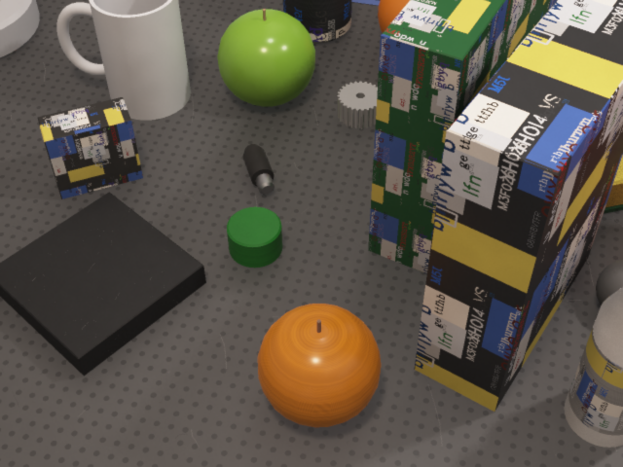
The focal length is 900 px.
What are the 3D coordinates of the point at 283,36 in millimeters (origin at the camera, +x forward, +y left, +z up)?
(741, 23, 162)

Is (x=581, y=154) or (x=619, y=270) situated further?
(x=619, y=270)

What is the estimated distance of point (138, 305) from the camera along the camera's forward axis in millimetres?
619

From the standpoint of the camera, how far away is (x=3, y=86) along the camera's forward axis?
81.6 centimetres

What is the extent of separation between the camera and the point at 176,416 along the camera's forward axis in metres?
0.584

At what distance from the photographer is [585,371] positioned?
538 millimetres

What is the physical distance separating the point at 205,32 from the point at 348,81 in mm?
156

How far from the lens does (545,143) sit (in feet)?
1.447

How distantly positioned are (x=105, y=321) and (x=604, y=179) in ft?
1.117

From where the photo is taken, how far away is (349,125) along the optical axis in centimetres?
77.5

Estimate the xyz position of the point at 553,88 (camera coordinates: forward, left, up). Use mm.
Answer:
(470, -126, 76)

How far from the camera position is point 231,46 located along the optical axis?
74.6 cm

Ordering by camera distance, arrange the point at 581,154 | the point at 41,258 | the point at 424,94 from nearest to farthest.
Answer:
the point at 581,154, the point at 424,94, the point at 41,258

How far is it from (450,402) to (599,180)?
0.560 feet

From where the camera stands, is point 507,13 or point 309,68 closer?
point 507,13

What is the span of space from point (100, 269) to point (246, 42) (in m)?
0.228

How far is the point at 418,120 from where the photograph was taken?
1.853 ft
